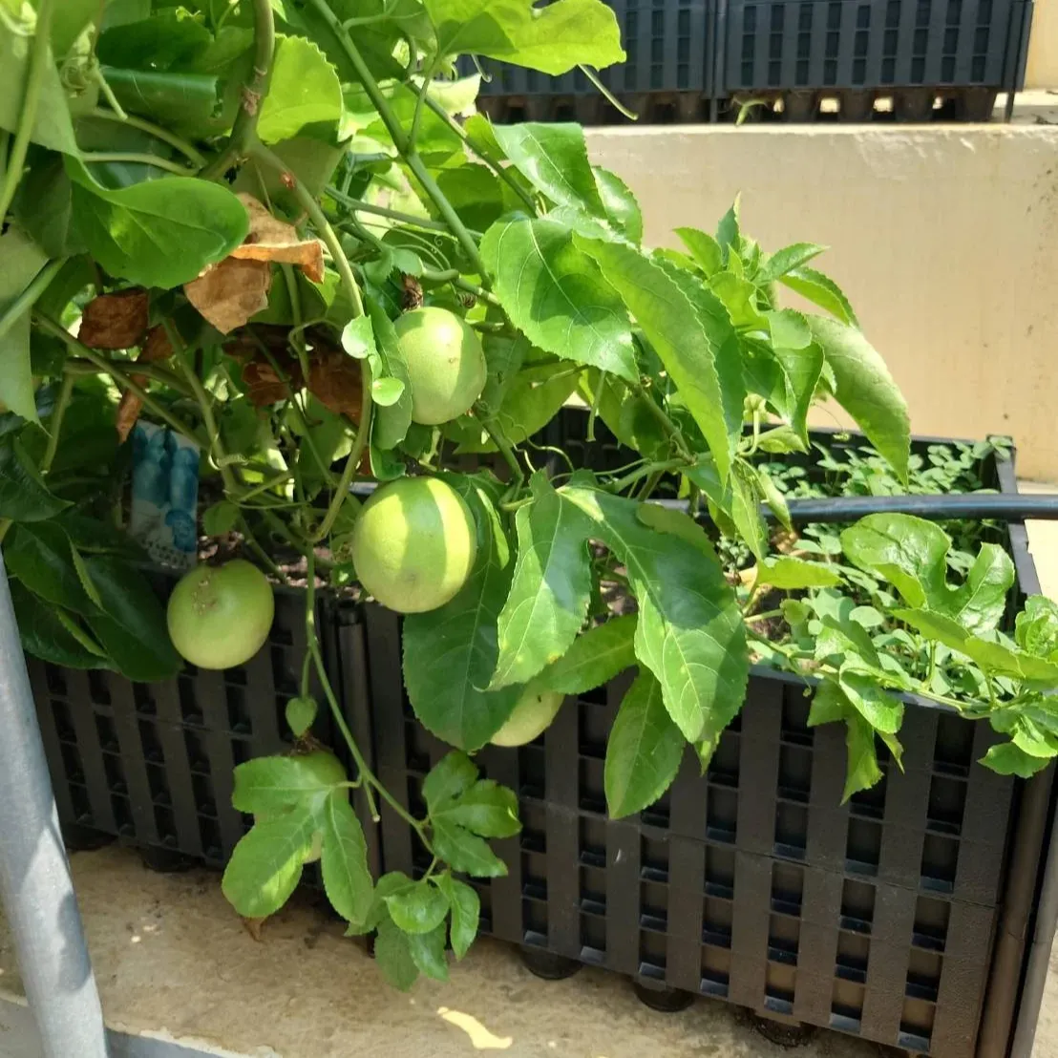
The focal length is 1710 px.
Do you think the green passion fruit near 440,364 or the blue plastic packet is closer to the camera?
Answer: the green passion fruit
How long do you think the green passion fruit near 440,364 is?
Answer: 2.2 inches
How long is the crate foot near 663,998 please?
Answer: 1.4 inches
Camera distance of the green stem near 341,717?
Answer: 37.8 inches
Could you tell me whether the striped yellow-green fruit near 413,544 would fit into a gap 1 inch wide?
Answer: nope
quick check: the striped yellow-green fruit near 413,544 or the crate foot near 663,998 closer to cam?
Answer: the striped yellow-green fruit
